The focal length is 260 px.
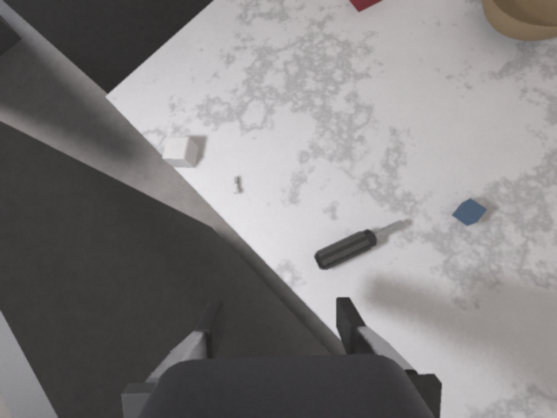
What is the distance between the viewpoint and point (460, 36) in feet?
1.154

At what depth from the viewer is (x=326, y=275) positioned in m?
0.297

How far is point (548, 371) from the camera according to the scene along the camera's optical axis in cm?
24.7

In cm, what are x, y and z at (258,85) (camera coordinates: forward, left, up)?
(37.6, 2.9, 17.6)

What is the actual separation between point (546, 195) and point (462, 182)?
0.273 ft

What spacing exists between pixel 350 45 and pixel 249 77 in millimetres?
150

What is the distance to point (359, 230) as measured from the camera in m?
0.305

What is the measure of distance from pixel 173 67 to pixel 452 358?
51.8 centimetres

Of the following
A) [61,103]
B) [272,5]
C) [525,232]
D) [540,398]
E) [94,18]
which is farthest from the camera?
[61,103]

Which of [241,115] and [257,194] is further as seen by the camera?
[241,115]

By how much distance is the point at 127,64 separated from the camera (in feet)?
2.277

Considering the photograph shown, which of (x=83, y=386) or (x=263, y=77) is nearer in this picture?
(x=83, y=386)

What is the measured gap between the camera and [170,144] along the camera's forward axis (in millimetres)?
334

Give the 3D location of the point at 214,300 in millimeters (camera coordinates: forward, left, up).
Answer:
(438, 106, -151)

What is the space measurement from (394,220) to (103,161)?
4.334 feet

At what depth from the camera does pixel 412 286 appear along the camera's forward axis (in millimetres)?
282

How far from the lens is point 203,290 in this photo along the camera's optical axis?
43.2 cm

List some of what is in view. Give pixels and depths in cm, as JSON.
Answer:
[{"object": "cube", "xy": [469, 212], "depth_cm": 27.5}, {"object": "screwdriver", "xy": [352, 246], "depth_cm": 28.1}, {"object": "bowl", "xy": [524, 13], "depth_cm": 34.3}, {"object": "bolt", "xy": [236, 185], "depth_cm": 33.3}, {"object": "block", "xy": [180, 151], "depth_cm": 32.9}]
